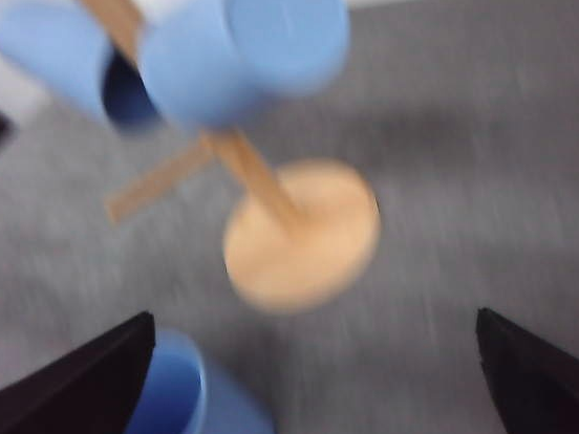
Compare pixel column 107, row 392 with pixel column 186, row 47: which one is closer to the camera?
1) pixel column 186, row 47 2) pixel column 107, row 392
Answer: 2) pixel column 107, row 392
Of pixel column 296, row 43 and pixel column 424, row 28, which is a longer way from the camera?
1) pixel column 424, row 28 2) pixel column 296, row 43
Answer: 1) pixel column 424, row 28
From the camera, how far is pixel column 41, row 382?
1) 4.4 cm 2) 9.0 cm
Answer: 2) 9.0 cm
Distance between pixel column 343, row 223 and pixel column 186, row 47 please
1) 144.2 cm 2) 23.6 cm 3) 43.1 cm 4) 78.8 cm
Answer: 2) 23.6 cm
